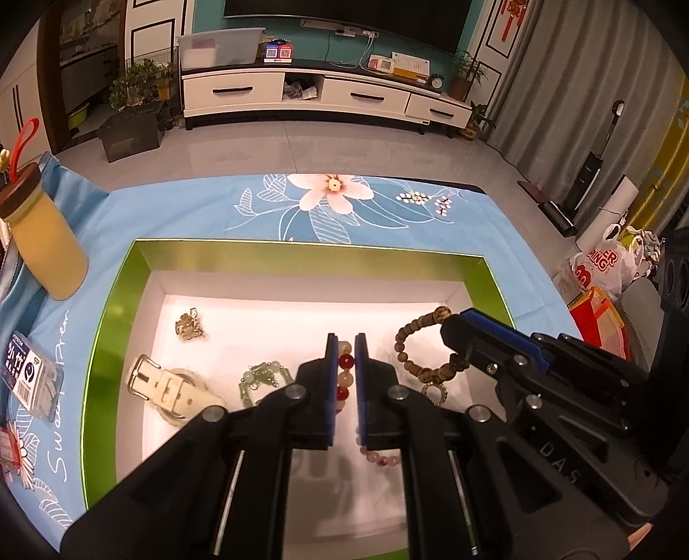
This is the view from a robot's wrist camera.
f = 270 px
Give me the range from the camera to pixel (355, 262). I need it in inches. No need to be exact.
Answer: About 7 in.
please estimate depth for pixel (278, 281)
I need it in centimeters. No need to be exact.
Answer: About 20 cm.
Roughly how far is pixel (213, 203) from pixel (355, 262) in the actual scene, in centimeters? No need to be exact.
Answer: About 20 cm.
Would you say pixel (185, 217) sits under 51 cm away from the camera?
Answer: Yep.
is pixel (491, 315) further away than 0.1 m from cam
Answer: Yep.
